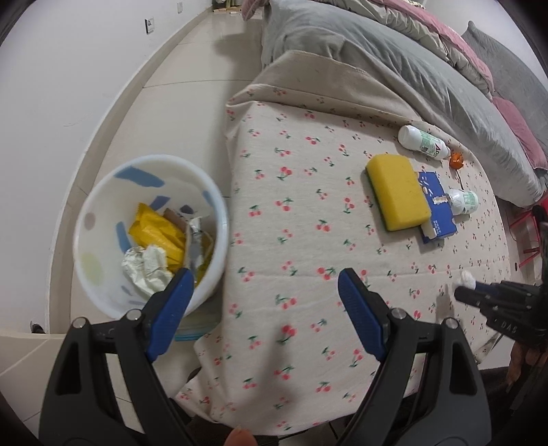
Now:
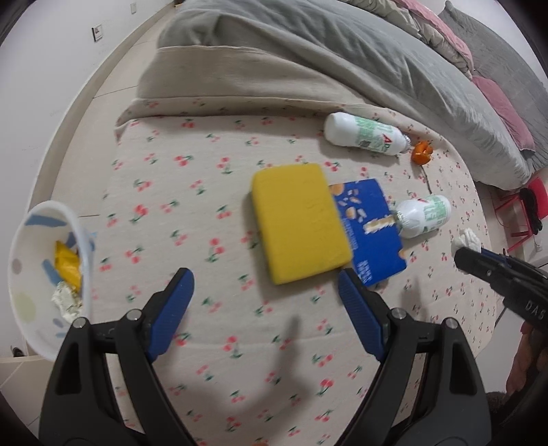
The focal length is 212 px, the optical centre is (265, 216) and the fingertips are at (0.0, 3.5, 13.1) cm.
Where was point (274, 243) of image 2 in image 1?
[394, 199]
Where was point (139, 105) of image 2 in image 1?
[266, 90]
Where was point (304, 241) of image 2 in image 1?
[408, 201]
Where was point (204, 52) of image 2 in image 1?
[334, 65]
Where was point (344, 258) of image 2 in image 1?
[427, 215]
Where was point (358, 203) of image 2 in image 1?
[427, 185]
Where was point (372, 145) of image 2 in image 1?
[428, 150]
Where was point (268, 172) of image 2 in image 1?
[382, 156]
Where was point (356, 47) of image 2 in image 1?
[419, 79]
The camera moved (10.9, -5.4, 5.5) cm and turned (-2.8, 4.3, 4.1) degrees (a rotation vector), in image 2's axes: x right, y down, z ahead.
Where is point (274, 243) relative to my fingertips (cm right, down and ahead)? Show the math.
In image 1: (394, 199)
Lens distortion: too large to triangulate
Estimated depth ≈ 14.1 cm
Right of the camera = (x − centre x) × depth / focal length = (274 − 265) × 14.1 / 212 = 0.6 cm
Down from the camera = (y − centre y) × depth / focal length = (243 − 216) × 14.1 / 212 = 1.8 cm
Offset = (right, down, depth) − fingertips = (0.6, 1.8, 14.1) − (0.0, 3.5, 13.1) = (0.6, -1.7, 1.0) cm
Between the fingers? maybe
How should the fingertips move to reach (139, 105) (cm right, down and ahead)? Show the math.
In image 1: (266, 90)
Lens distortion: too large to triangulate
Estimated depth ≈ 17.8 cm
Right of the camera ≈ -13.9 cm
Down from the camera ≈ -12.2 cm
Offset = (right, down, depth) − fingertips = (-13.9, -12.2, 17.8) − (0.0, 3.5, 13.1) = (-13.9, -15.7, 4.7) cm
Between the fingers? no
